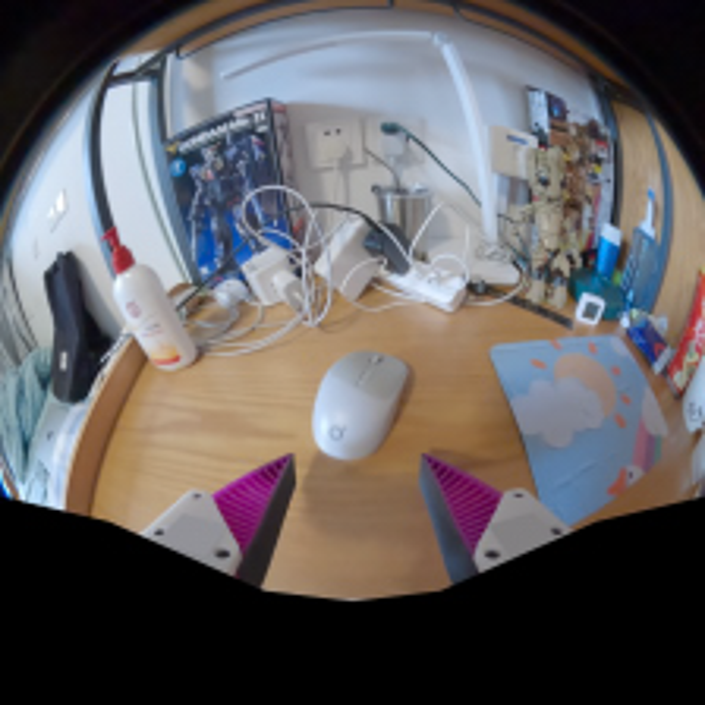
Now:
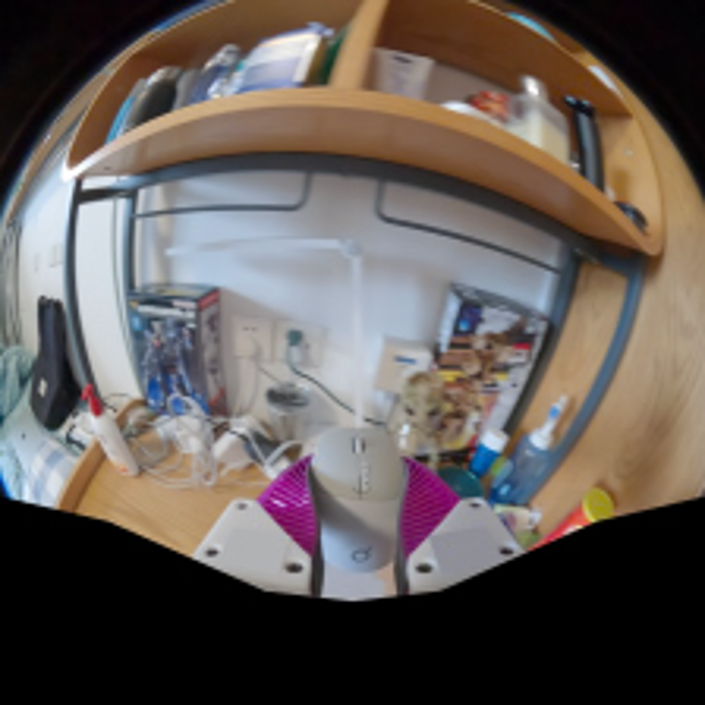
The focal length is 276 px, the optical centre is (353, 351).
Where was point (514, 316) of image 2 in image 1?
[587, 115]
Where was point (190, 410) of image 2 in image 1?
[265, 250]
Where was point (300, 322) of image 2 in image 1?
[393, 116]
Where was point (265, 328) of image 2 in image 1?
[353, 127]
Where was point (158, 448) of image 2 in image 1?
[224, 316]
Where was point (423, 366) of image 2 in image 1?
[534, 146]
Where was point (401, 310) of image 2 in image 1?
[492, 102]
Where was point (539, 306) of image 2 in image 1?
[597, 124]
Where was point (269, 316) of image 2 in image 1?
[353, 115]
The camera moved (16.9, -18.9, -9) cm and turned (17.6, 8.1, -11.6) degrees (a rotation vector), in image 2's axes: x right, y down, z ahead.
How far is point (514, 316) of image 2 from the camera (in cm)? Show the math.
Same point in image 1: (587, 115)
Lens distortion: too large to triangulate
Depth ~ 39.6 cm
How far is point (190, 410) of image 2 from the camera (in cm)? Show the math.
Same point in image 1: (265, 250)
Lens distortion: too large to triangulate
Depth ~ 49.8 cm
